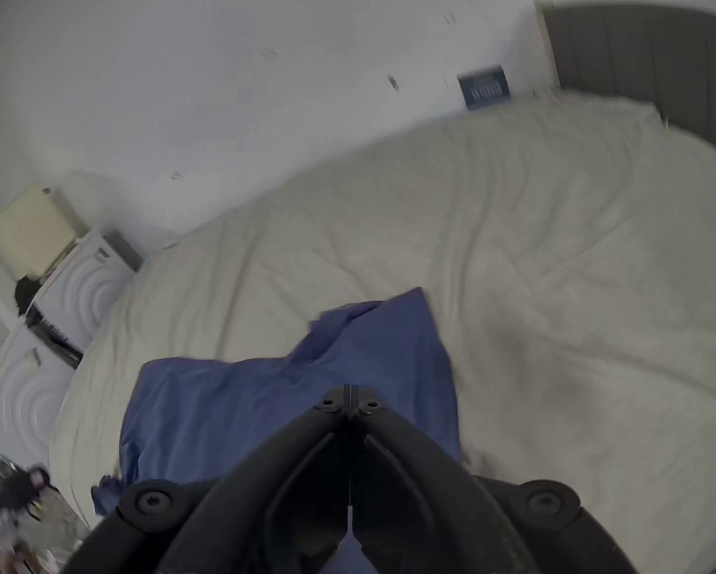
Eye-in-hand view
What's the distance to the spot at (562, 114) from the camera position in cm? around 50.2 cm
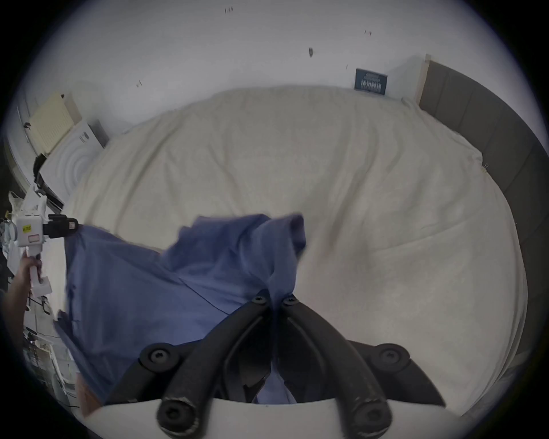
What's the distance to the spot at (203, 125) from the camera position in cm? around 39.3 cm
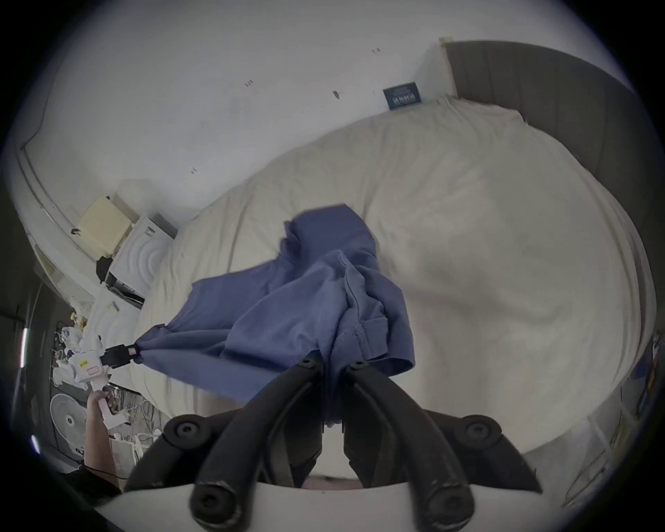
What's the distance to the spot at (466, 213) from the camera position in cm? around 28.0 cm
